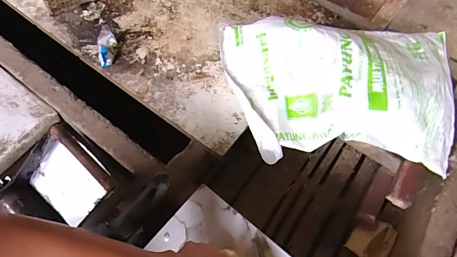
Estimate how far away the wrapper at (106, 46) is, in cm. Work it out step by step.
Edges: (104, 24), (110, 65)
True span ≈ 13.1 cm
Apparent span = √((110 − 104)² + (65 − 24)²) = 41 px
Focal length ≈ 330 px
Distance from the camera = focal length × true span ÷ apparent span = 330 × 13.1 ÷ 41 = 105.4 cm
